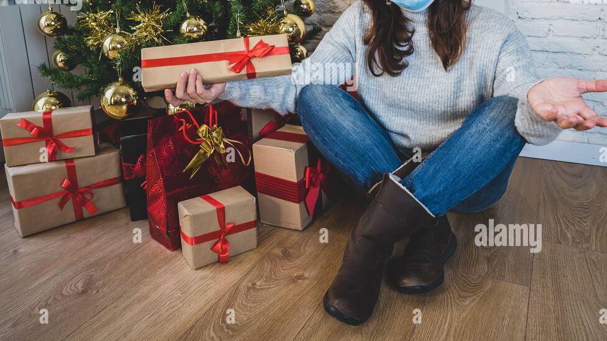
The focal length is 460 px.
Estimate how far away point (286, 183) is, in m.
1.414
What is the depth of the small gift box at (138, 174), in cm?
145.0
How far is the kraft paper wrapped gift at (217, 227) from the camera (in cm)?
123.7
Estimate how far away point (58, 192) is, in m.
1.429
